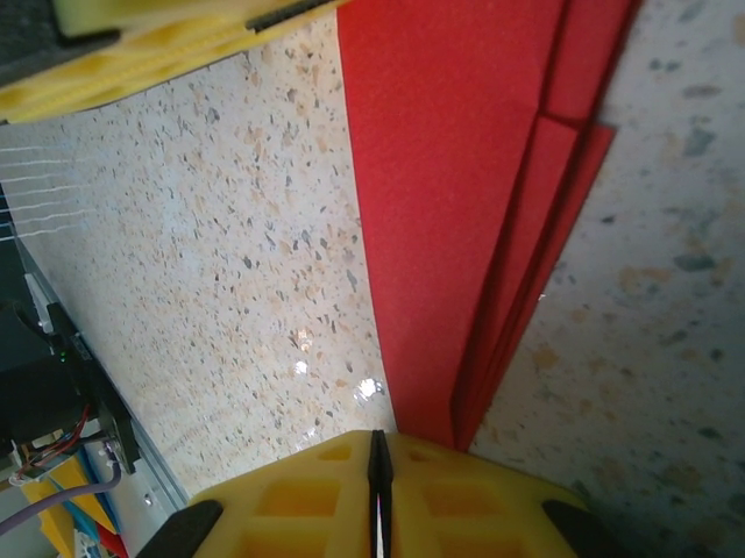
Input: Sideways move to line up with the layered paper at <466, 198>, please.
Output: right by 0.4 inches
